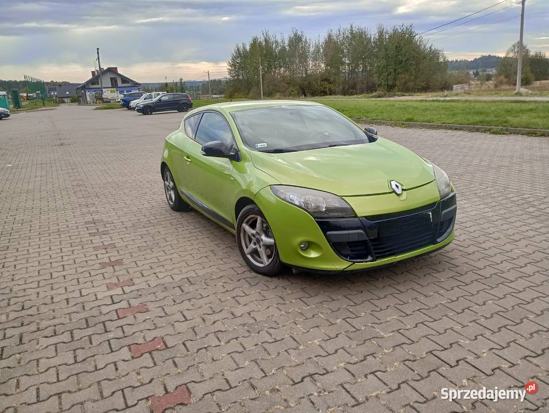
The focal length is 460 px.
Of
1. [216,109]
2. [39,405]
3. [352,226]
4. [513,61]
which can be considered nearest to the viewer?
[39,405]

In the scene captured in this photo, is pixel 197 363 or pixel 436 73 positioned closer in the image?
pixel 197 363

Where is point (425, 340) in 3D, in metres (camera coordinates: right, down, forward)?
(1.04, 0.92, 3.18)

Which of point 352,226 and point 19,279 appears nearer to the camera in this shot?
point 352,226

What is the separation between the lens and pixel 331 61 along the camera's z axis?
2520 inches

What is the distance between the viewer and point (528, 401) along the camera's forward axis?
255 cm

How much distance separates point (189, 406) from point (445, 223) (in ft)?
9.07

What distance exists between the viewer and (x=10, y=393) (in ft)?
9.20

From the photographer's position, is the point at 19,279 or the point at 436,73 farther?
the point at 436,73

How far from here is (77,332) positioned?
3496mm

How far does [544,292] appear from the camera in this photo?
3795mm

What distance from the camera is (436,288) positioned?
3953mm

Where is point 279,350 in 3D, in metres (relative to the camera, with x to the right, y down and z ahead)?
(0.04, 0.99, 3.14)

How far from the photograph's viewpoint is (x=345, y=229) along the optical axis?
371 centimetres

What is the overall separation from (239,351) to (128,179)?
7246 mm

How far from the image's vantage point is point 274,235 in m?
4.05

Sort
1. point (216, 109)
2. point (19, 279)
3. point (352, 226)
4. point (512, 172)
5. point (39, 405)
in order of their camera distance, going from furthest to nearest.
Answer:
point (512, 172), point (216, 109), point (19, 279), point (352, 226), point (39, 405)

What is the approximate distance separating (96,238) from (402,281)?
376 cm

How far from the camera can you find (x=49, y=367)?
306cm

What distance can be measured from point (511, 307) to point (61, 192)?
7.80 metres

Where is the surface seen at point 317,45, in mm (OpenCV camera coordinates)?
(6308, -23436, 67062)

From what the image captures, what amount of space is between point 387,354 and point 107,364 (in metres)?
1.86

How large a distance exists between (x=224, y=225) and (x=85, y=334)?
6.56 feet
